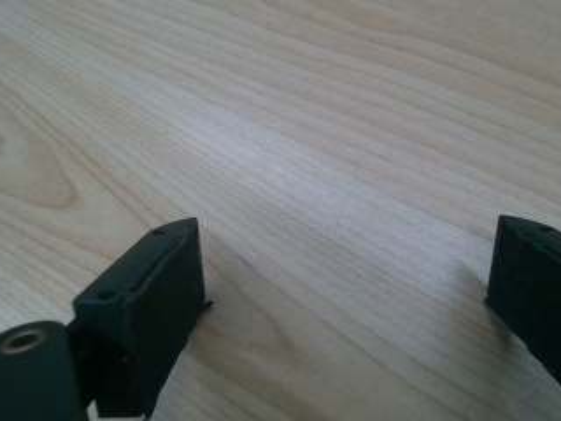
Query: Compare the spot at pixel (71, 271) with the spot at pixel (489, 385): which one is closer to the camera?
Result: The spot at pixel (489, 385).
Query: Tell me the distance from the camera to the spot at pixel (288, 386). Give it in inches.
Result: 3.7 inches.
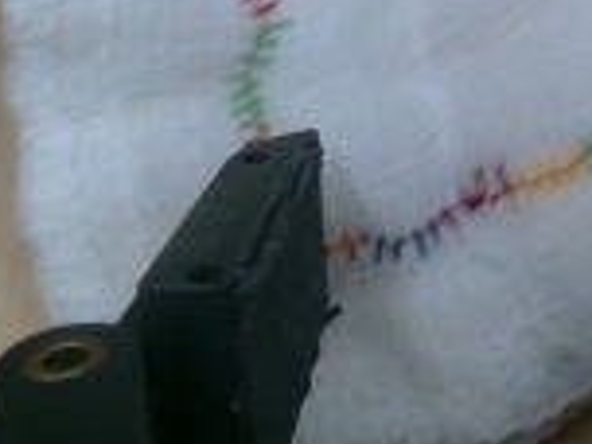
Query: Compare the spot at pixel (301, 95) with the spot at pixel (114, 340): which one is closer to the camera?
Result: The spot at pixel (114, 340).
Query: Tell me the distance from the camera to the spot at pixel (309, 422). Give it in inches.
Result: 3.7 inches.
